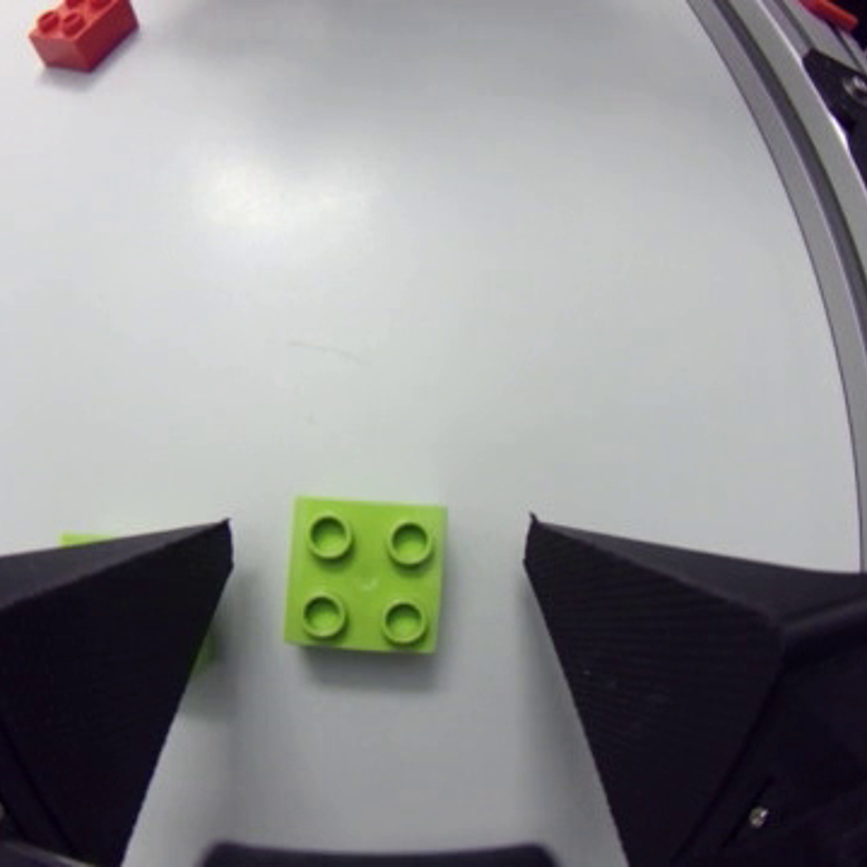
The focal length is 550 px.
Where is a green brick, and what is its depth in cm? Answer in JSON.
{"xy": [364, 564], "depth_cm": 10.5}
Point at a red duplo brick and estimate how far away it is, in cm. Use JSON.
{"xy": [80, 27], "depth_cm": 14.8}
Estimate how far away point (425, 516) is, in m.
0.11
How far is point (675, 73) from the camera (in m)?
0.17
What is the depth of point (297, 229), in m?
0.15
